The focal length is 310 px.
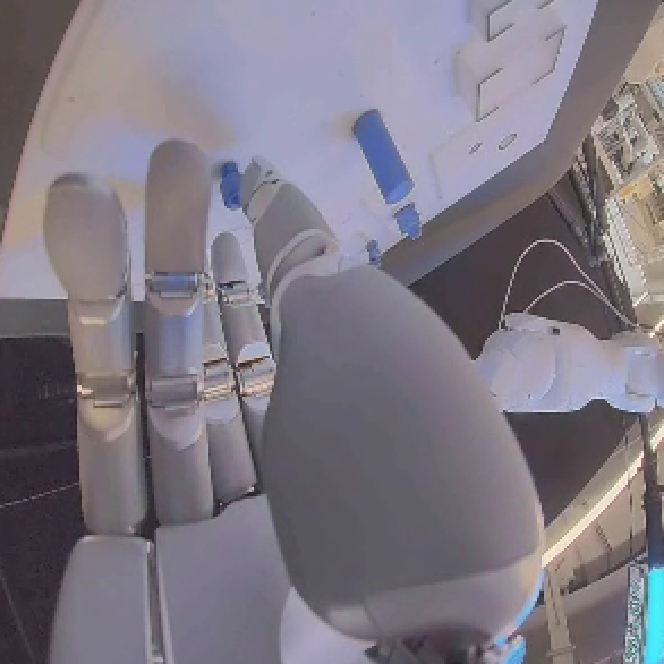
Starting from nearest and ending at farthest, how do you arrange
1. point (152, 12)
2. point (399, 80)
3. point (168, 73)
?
1. point (152, 12)
2. point (168, 73)
3. point (399, 80)

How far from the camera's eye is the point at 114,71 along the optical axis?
72 millimetres

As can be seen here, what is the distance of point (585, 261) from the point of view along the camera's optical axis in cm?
63.8

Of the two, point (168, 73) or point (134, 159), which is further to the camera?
point (134, 159)

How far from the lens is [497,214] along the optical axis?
55.9 centimetres

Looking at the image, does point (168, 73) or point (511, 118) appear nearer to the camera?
point (168, 73)

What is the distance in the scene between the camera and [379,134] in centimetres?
13.9

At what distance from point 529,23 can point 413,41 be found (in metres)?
0.07

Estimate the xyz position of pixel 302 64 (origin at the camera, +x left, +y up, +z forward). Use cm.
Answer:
(1.2, 9.2, 11.1)

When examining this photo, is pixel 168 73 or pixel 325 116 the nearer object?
pixel 168 73

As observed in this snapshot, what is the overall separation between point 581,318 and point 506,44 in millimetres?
765

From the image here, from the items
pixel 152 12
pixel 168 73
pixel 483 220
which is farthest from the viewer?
pixel 483 220

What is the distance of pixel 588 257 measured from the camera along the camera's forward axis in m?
0.64

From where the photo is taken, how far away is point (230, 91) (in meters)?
0.11

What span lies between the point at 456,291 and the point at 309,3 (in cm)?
70.2

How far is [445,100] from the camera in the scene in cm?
17.2

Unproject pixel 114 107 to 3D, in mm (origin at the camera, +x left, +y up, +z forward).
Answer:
(81, 67, 84)

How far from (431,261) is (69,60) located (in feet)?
2.15

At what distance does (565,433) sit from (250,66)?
4.355 feet

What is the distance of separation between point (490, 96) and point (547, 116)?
0.19m

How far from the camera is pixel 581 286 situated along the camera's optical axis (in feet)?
2.10

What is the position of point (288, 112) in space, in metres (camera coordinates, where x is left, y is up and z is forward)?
(0.020, 0.085, 0.131)

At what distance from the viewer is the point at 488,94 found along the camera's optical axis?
0.15m
